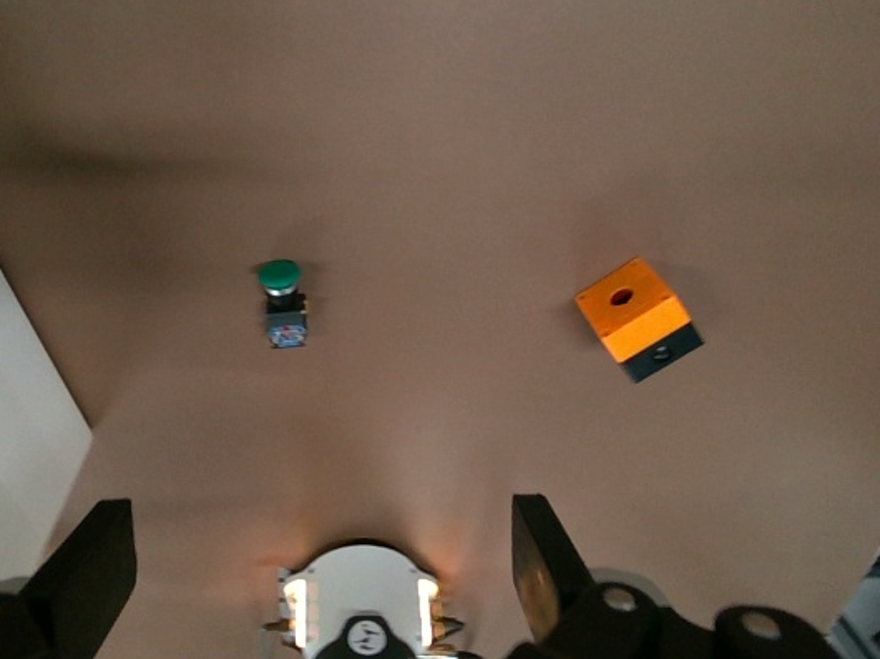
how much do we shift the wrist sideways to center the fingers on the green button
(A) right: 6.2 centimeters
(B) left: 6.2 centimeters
B
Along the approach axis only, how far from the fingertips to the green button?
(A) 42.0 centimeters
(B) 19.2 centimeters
A
